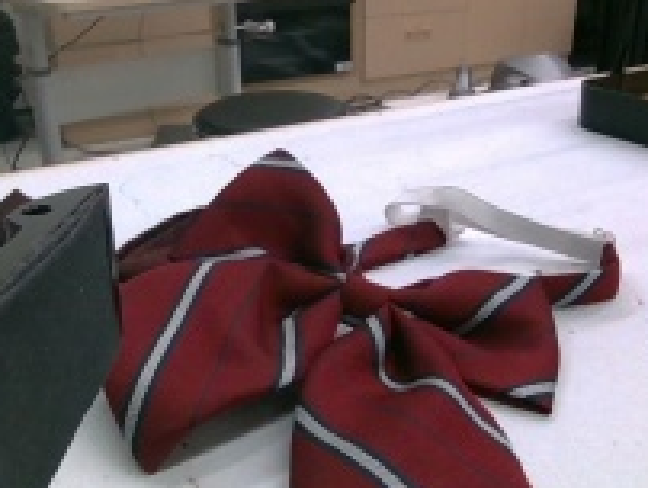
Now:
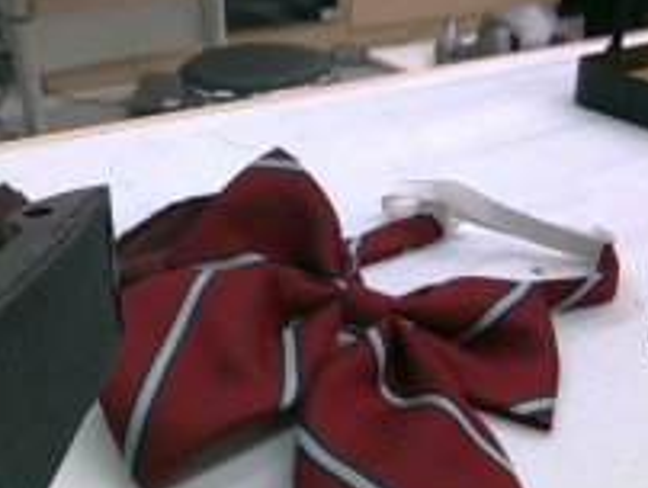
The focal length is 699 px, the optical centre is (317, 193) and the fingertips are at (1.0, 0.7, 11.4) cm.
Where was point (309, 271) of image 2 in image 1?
[310, 264]
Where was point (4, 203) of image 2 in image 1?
[9, 207]
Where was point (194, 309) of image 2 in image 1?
[194, 298]
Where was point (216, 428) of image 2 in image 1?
[214, 406]
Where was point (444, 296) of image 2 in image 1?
[443, 288]
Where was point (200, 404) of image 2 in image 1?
[199, 384]
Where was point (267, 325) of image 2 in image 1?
[267, 314]
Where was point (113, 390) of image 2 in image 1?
[115, 372]
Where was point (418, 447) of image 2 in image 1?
[416, 425]
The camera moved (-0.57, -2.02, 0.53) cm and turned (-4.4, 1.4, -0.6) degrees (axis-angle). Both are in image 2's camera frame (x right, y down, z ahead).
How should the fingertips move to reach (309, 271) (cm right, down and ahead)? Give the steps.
In image 1: (310, 264)
Lens distortion: small
With the camera's turn undone = (310, 264) rotated by (4.4, -1.4, 0.6) degrees = (293, 210)
Shift in y = 210 - 271 = -61 px
Pixels from centre = 210 - 193 = 17 px
Depth = (focal length × move down - pixels from centre × move ahead) / shift = (699 × (-2.02) - 17 × 0.53) / (-61) = (-1411.98 - 9.01) / (-61) = -1420.99 / (-61) = 23.3 cm
Right of the camera = (x - centre x) × depth / focal length = (309 - 317) × 23.3 / 699 = -0.3 cm
Down from the camera = (y - centre y) × depth / focal length = (271 - 193) × 23.3 / 699 = 2.6 cm
Offset = (right, down, depth) - fingertips = (-0.3, 2.6, 23.3) - (1.0, 0.7, 11.4) = (-1.3, 1.9, 11.9) cm
Between the fingers? no
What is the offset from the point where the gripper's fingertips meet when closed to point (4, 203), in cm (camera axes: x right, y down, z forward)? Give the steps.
In image 1: (9, 207)
Lens distortion: small
With the camera's turn undone = (9, 207) rotated by (4.4, -1.4, 0.6) degrees = (-12, 150)
Shift in y = 150 - 203 = -53 px
Pixels from centre = 150 - 193 = -43 px
Depth = (focal length × move down - pixels from centre × move ahead) / shift = (699 × (-2.02) - (-43) × 0.53) / (-53) = (-1411.98 - (-22.79)) / (-53) = -1389.19 / (-53) = 26.2 cm
Right of the camera = (x - centre x) × depth / focal length = (4 - 317) × 26.2 / 699 = -11.7 cm
Down from the camera = (y - centre y) × depth / focal length = (203 - 193) × 26.2 / 699 = 0.4 cm
Offset = (right, down, depth) - fingertips = (-11.7, 0.4, 26.2) - (1.0, 0.7, 11.4) = (-12.7, -0.3, 14.8) cm
Between the fingers? no
